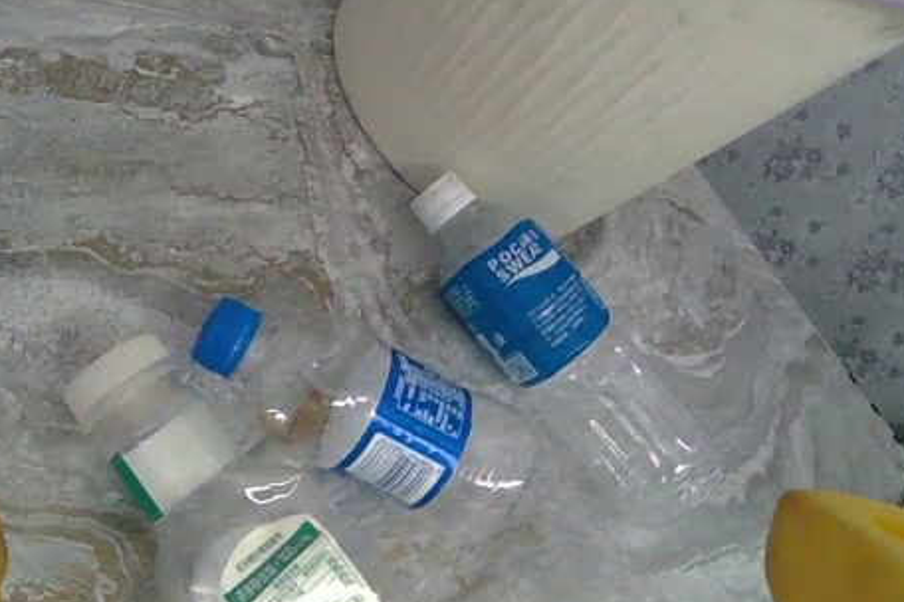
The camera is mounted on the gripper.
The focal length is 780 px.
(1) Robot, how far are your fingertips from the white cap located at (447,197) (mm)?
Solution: 323 millimetres
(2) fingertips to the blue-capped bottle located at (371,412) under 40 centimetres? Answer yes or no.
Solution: Yes
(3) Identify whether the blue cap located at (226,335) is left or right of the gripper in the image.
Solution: Left
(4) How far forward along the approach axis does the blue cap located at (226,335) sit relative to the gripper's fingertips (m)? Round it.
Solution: 0.19 metres
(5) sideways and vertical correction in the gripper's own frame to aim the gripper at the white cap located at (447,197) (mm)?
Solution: Right: 35 millimetres; down: 81 millimetres
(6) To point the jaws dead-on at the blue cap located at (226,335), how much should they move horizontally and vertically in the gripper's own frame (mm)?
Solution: Left: 60 millimetres; down: 92 millimetres
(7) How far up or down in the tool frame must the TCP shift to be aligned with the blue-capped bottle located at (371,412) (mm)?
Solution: Down: 119 millimetres
